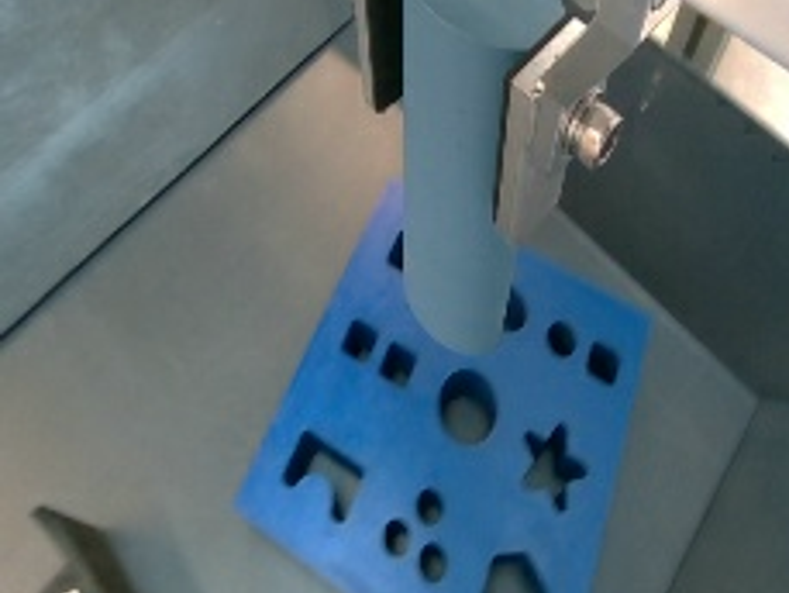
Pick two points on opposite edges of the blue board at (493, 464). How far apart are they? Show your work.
Real size ≈ 22.8 cm
Edge pixels: (301, 368), (606, 521)
Apparent size = √((606 − 301)² + (521 − 368)²) = 341 px
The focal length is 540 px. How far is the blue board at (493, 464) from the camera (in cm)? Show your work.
Distance = focal length × real size / apparent size = 540 × 22.8 / 341 = 36.1 cm
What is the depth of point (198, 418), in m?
0.434
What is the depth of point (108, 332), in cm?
46.1
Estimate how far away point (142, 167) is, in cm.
50.2
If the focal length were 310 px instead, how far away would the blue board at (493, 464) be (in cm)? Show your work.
Distance = focal length × real size / apparent size = 310 × 22.8 / 341 = 20.7 cm
